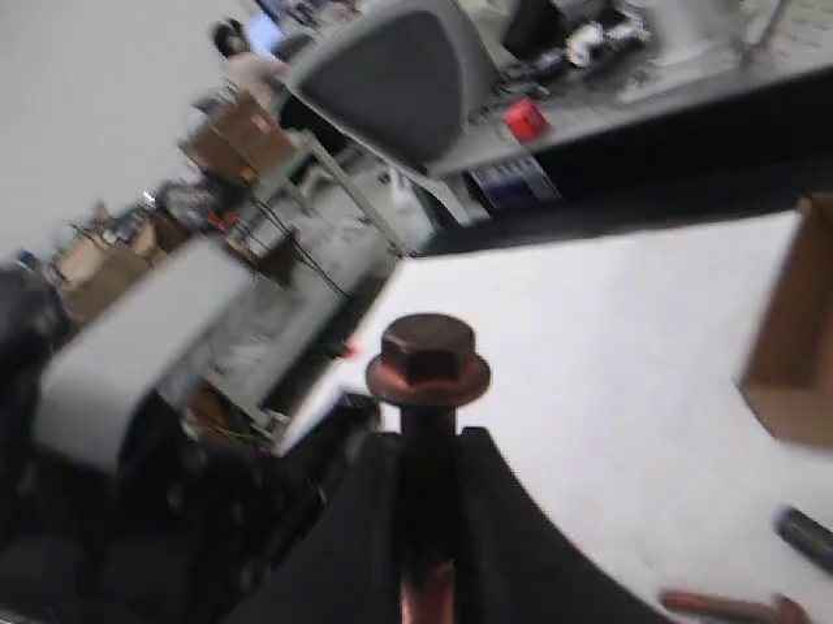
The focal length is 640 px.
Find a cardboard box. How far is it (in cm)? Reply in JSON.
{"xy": [241, 142], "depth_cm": 195.2}
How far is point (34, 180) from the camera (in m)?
2.834
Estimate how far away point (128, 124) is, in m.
2.970
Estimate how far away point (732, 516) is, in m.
0.376
